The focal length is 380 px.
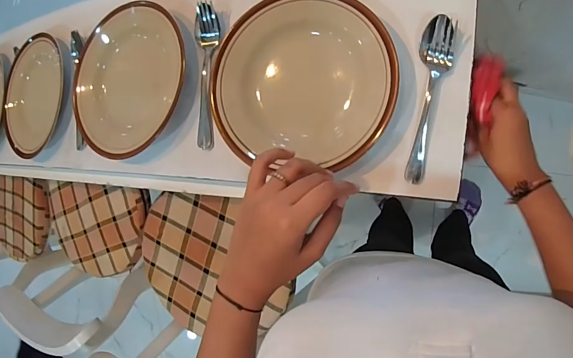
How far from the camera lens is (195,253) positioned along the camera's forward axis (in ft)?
2.671

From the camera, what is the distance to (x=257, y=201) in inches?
12.88

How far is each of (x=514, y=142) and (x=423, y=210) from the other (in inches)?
36.70

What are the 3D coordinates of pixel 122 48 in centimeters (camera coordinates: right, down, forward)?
(-24.1, -18.2, 48.3)

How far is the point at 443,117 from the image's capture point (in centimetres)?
39.1

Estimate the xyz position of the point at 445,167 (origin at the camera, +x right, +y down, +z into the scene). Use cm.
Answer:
(17.3, -1.5, 39.5)

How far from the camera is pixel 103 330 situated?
68.4cm

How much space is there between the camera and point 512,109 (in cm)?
38.3

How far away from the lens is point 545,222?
1.158 ft

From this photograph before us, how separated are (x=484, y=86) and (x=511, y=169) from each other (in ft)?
0.340

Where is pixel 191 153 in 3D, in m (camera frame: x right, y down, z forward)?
(-0.291, -0.079, 1.128)

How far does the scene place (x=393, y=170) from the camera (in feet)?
1.358

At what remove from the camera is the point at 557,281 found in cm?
32.7

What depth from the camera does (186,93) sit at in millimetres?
480
